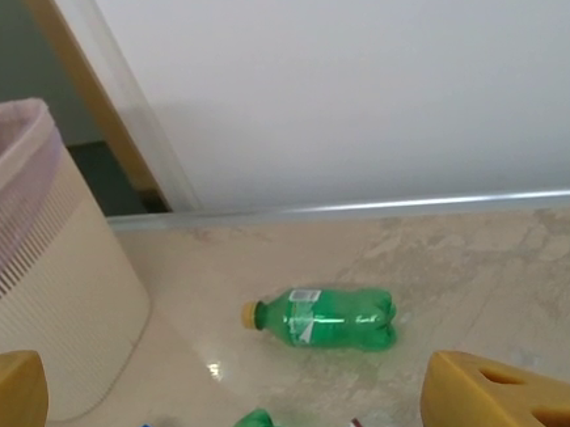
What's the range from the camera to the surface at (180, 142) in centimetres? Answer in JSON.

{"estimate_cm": 82.0}

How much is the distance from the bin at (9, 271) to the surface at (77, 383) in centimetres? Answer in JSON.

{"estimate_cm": 16.9}

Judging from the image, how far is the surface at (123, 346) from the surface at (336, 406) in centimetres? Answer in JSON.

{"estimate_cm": 26.4}

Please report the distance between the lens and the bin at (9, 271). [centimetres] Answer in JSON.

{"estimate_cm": 45.8}

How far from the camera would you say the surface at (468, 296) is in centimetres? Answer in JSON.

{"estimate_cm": 55.9}

